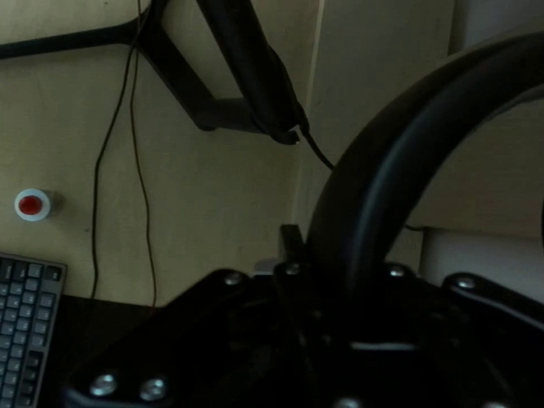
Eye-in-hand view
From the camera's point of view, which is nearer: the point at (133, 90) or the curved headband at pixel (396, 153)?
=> The curved headband at pixel (396, 153) is closest.
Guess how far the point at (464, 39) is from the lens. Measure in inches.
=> Close to 30.2 inches.
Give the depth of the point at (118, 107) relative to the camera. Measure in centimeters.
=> Looks like 62.6 centimeters.
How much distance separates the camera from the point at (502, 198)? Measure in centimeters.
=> About 60.4 centimeters.
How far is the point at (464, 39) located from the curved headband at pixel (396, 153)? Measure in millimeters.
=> 773 millimeters or so.
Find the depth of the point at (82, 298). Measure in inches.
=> 24.1 inches, roughly.
